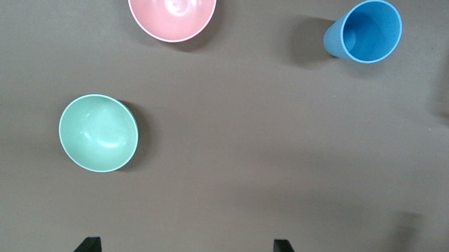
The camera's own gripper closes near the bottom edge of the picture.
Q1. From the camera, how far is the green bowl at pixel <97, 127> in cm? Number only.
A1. 54.1

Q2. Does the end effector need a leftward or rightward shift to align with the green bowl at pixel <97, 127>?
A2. left

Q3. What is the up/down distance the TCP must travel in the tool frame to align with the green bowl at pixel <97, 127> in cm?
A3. up 3.8

